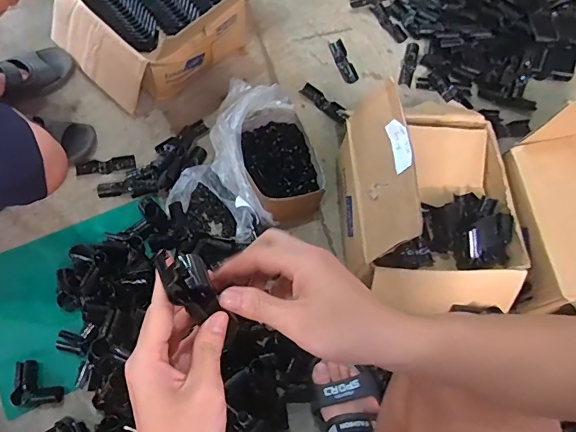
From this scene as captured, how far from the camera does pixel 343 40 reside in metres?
1.118

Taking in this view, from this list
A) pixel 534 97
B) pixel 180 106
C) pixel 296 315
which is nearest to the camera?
pixel 296 315

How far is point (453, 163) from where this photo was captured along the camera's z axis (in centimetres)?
93.0

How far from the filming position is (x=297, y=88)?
1.078m

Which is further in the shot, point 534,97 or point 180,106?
point 534,97

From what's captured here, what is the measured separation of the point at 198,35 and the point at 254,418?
0.753m

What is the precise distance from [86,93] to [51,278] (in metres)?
0.443

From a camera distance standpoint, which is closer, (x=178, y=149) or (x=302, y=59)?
(x=178, y=149)

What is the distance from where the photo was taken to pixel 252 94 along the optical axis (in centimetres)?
90.7

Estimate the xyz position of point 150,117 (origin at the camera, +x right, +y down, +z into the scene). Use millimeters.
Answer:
(-317, -223, 1001)

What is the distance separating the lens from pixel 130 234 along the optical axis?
85.0 centimetres

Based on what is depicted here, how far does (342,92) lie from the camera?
108.9 cm

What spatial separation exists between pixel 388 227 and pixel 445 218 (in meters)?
0.167

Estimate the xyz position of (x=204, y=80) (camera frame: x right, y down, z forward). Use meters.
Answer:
(-0.201, -0.315, 1.053)

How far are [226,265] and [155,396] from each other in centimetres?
11.5

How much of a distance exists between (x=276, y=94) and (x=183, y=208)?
32.0 cm

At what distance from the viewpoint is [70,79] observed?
1.003 meters

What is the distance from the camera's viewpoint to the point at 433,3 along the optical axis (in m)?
1.195

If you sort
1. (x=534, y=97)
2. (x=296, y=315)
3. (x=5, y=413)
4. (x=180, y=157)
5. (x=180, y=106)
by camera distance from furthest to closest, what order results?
1. (x=534, y=97)
2. (x=180, y=106)
3. (x=180, y=157)
4. (x=5, y=413)
5. (x=296, y=315)

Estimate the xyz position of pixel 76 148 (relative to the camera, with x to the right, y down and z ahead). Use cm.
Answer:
(-46.0, -14.6, 92.7)

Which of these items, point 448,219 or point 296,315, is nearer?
point 296,315

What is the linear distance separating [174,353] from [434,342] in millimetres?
200

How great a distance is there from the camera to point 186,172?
2.977 feet
